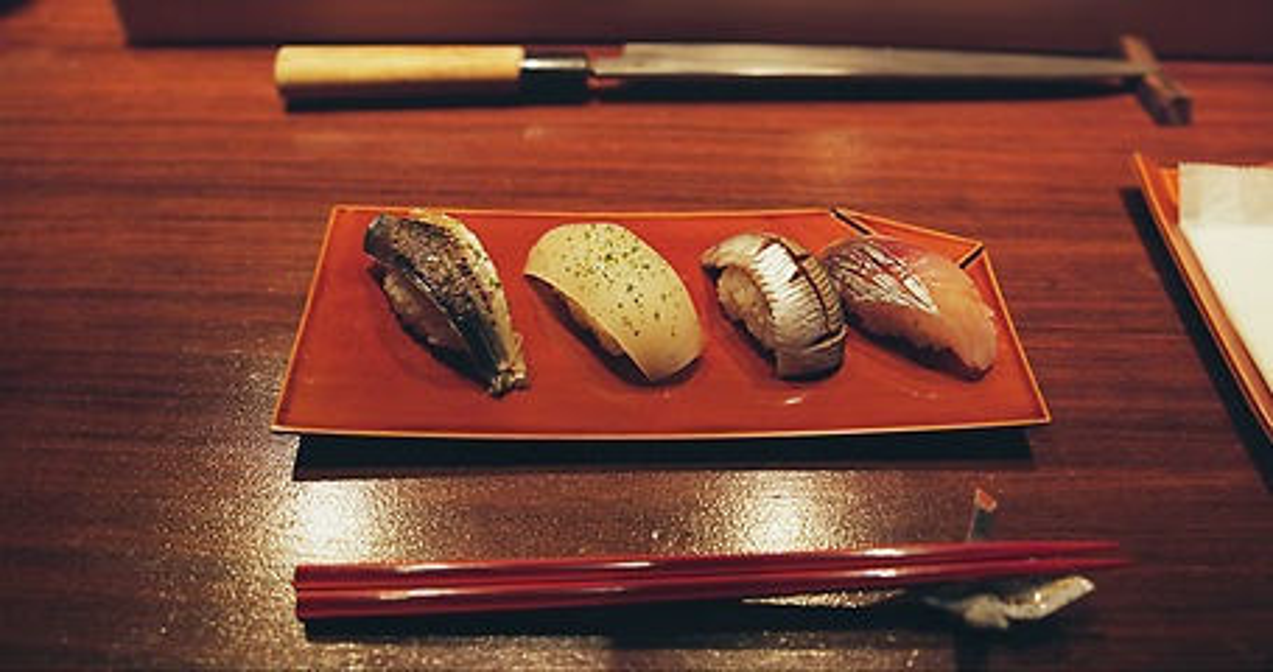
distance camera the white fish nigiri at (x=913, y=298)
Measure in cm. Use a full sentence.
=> From the viewpoint of this photo, the white fish nigiri at (x=913, y=298) is 40.8 cm away.
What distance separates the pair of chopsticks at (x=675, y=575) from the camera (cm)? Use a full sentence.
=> The distance from the camera to the pair of chopsticks at (x=675, y=575) comes out to 35.6 cm.
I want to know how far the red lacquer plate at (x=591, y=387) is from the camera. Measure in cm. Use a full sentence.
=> The camera depth at the red lacquer plate at (x=591, y=387) is 40.0 cm.
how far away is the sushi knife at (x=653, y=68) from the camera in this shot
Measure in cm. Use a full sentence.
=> From the look of it, the sushi knife at (x=653, y=68) is 53.5 cm from the camera.
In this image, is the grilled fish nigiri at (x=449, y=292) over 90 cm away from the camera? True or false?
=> False.
